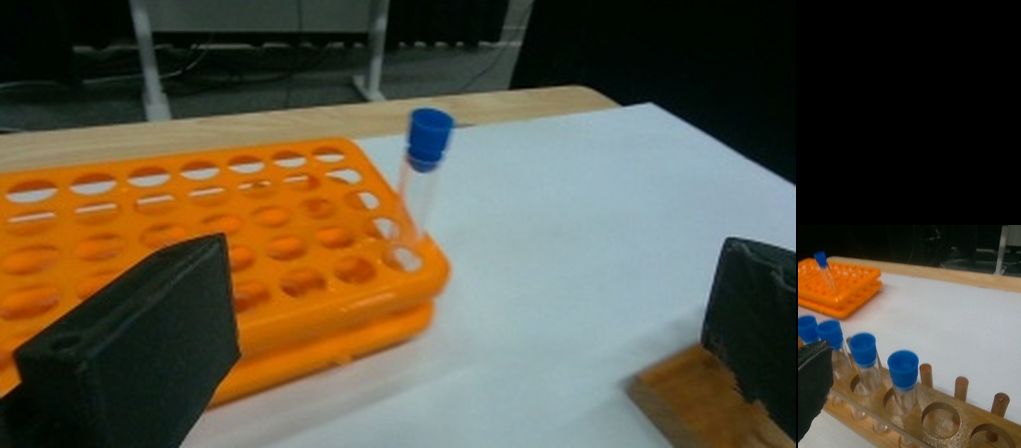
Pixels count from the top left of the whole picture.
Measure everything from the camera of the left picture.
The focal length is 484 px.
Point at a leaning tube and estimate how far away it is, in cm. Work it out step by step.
Pixel: (420, 185)
Edge pixels: (397, 184), (436, 192)
Span in pixels = √((436 - 397)² + (192 - 184)²) = 40 px
Actual span ≈ 1.6 cm
Depth = focal length × actual span / span in pixels = 484 × 1.6 / 40 = 19.4 cm
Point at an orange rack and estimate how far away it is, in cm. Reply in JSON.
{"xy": [295, 309], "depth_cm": 18.4}
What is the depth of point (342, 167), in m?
0.264
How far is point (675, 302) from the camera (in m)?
0.300
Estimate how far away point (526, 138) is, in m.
0.438
